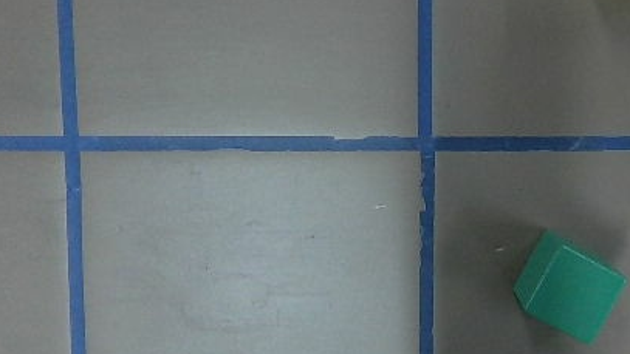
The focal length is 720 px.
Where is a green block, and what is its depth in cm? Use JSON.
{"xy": [570, 289], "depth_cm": 45.1}
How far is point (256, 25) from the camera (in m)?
0.481
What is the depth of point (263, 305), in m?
0.498
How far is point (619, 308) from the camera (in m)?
0.505
